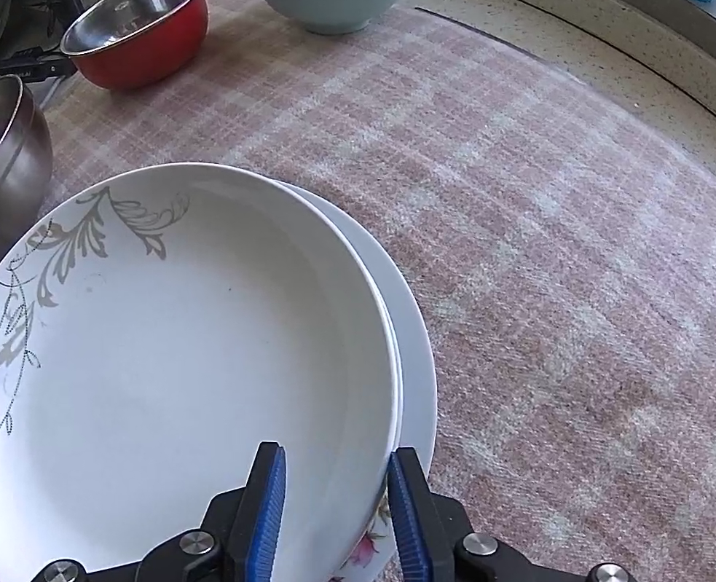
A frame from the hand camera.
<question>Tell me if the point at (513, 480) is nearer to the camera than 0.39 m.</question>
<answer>Yes</answer>
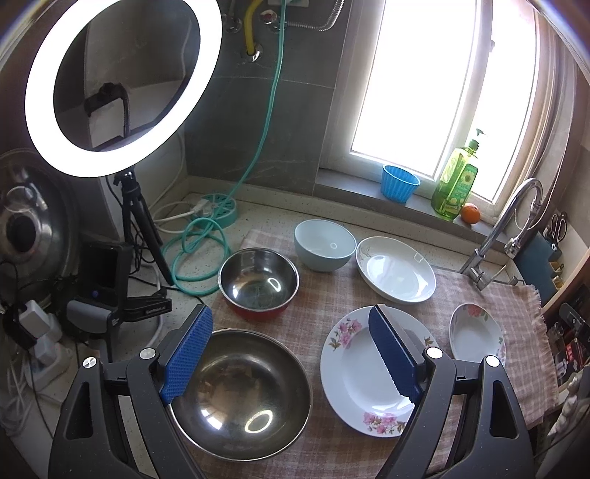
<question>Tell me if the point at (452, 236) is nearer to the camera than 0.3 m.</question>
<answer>No</answer>
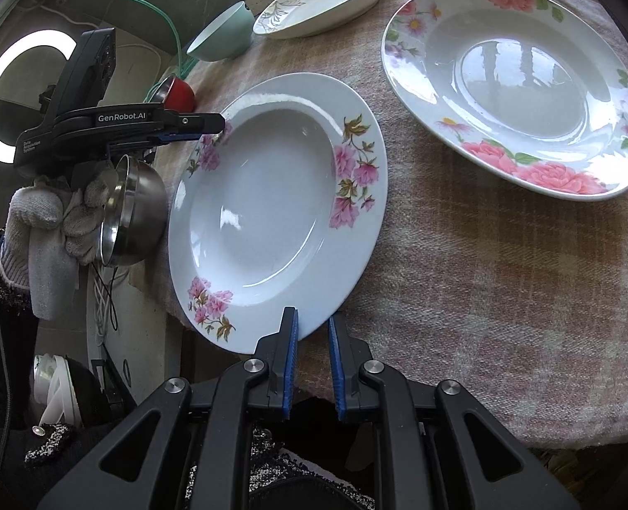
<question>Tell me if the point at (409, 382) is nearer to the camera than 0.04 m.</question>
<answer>No</answer>
